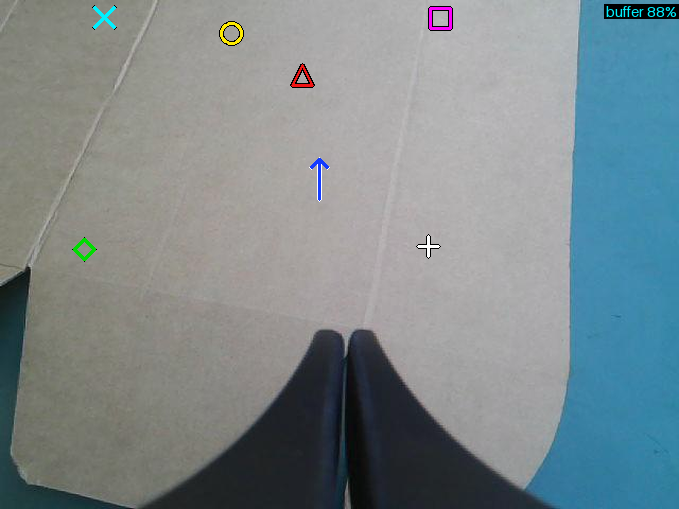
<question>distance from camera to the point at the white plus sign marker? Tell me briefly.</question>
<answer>28.4 cm from the camera.</answer>
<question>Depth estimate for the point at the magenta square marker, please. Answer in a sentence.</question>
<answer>The depth is 35.0 cm.</answer>
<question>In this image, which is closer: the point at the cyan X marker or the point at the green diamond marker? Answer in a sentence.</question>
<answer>The closer one is the point at the green diamond marker.</answer>
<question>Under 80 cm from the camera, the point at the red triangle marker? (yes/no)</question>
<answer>yes</answer>
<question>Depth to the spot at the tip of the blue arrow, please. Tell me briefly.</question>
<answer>Roughly 30.7 cm.</answer>
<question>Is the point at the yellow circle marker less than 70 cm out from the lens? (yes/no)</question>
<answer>yes</answer>
